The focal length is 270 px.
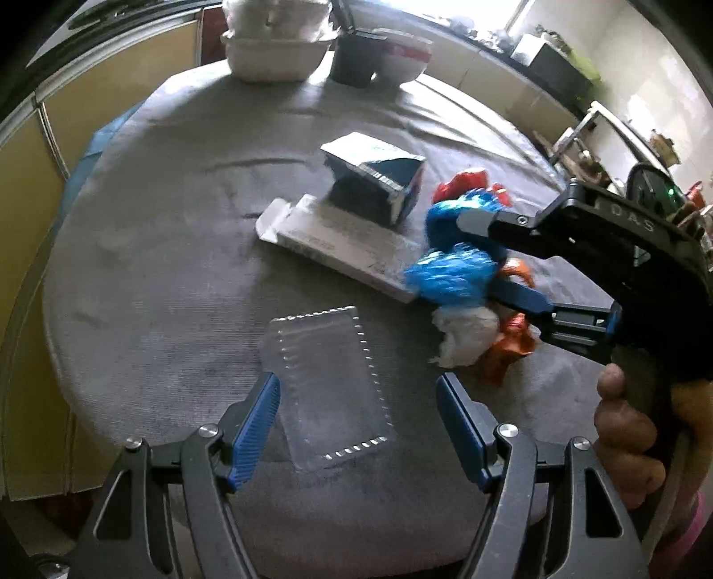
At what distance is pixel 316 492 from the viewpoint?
0.424 ft

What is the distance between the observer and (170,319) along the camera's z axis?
14.5 centimetres

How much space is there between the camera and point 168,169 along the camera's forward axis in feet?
0.62

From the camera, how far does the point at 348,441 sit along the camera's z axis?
0.15 m

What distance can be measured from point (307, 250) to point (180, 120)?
26.3 centimetres

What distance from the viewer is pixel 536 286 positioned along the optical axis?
0.831 feet

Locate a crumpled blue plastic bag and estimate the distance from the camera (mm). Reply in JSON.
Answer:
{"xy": [454, 263], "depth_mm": 147}

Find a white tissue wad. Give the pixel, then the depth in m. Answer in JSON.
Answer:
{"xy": [468, 334], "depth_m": 0.159}

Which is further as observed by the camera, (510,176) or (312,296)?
(510,176)

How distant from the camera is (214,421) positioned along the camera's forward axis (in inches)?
5.14

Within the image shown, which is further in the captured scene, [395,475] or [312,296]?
[312,296]

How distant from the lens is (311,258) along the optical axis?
184 mm

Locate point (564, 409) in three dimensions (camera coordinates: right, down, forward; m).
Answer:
(0.208, 0.103, 0.200)

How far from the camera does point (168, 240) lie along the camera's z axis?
0.17 metres

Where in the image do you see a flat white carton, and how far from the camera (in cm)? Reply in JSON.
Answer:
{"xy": [329, 240], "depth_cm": 17.9}

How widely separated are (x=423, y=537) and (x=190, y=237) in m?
0.27

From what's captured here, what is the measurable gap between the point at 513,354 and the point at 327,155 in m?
0.20

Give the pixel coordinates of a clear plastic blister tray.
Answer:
(332, 379)

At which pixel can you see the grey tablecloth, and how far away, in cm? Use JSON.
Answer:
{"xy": [147, 290], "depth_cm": 14.7}

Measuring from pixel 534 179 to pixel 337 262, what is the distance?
17.77 inches

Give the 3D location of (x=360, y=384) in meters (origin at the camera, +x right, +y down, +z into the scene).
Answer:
(0.003, 0.048, 0.164)

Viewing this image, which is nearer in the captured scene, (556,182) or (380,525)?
(380,525)
